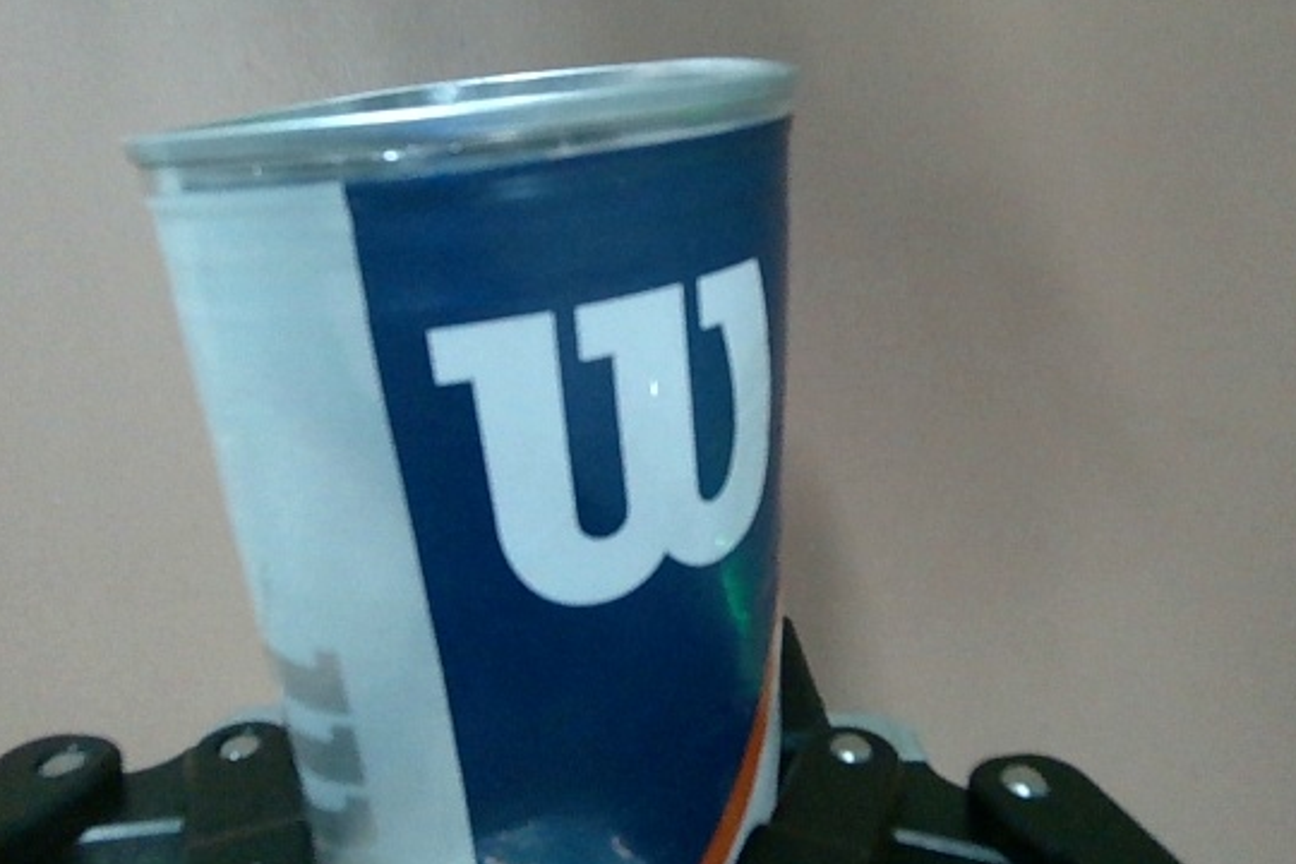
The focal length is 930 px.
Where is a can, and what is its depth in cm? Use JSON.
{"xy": [481, 306], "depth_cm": 7.5}
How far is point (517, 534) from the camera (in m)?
0.08
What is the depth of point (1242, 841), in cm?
28.2
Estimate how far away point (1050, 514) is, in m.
0.30
